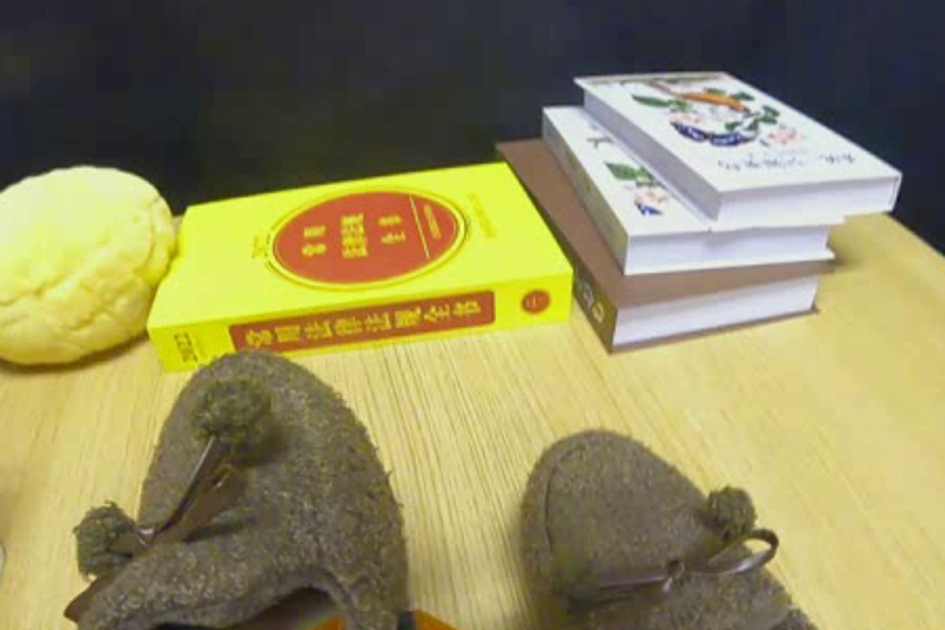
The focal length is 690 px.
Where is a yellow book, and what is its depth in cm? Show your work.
Position in the image: (366, 263)
Edges: (159, 287), (553, 239)
Size in the image = √((553 − 159)² + (287 − 239)²) = 397 px
Actual size ≈ 25.7 cm
Depth = focal length × actual size / size in the image = 690 × 25.7 / 397 = 44.7 cm
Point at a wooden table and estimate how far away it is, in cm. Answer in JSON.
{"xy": [912, 477], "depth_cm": 27.0}
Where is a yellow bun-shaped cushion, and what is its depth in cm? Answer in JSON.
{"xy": [61, 263], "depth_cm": 37.1}
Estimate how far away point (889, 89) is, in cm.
60.6
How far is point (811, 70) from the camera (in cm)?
61.5
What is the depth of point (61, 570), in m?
0.286
